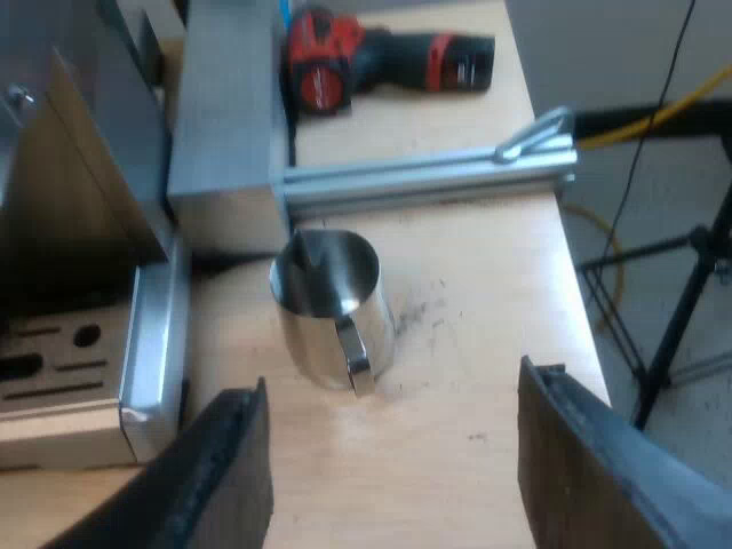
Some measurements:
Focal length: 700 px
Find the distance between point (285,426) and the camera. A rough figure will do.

around 0.49 meters

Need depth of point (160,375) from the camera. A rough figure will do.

around 0.46 meters

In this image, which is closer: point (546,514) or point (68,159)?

point (546,514)

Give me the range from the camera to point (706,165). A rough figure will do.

around 1.56 meters

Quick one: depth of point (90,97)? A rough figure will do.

around 0.43 meters

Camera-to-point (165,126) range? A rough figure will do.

around 0.55 meters

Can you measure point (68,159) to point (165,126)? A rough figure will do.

around 0.13 meters

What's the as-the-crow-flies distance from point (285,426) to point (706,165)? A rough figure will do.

around 1.38 meters

